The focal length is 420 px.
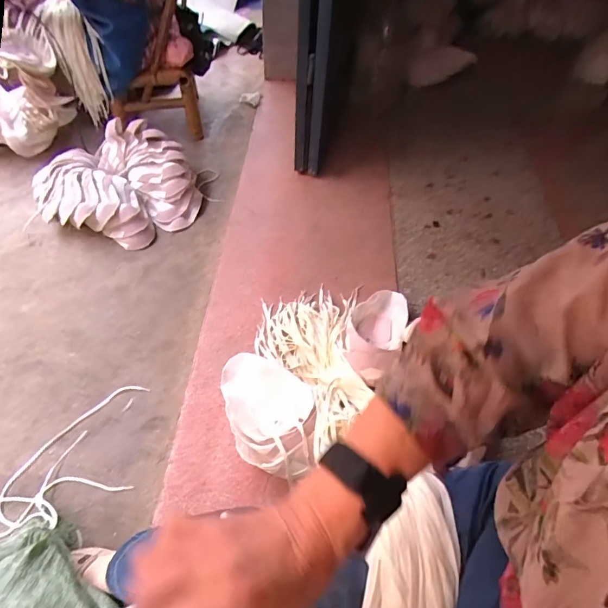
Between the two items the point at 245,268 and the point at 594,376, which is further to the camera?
the point at 245,268

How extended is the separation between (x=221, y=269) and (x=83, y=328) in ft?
1.28

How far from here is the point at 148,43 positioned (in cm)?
135.0

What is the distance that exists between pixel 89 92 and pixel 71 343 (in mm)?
865

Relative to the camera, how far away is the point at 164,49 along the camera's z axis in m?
1.39

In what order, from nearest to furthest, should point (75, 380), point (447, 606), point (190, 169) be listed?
1. point (447, 606)
2. point (75, 380)
3. point (190, 169)

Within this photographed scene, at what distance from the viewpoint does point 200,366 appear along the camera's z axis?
1.00 meters

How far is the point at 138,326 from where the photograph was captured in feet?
3.62

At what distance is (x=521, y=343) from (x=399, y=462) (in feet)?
0.35

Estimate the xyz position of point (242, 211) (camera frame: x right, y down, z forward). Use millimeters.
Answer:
(-187, -282, 1293)

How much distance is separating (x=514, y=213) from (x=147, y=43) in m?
1.32

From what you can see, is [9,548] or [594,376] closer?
[594,376]

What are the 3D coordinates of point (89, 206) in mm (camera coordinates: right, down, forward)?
(-622, -283, 1224)

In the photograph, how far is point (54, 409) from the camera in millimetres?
966

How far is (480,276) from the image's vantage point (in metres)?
1.22

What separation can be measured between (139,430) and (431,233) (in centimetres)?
102.8

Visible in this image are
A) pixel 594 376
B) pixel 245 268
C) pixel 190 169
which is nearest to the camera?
pixel 594 376

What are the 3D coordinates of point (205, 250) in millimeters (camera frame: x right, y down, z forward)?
(-292, -159, 1249)

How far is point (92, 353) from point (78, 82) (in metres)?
0.91

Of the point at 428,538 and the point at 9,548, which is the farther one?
the point at 9,548

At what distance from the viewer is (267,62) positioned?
1.88 metres

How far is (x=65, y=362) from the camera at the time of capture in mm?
1041

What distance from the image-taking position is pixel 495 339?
0.27 metres
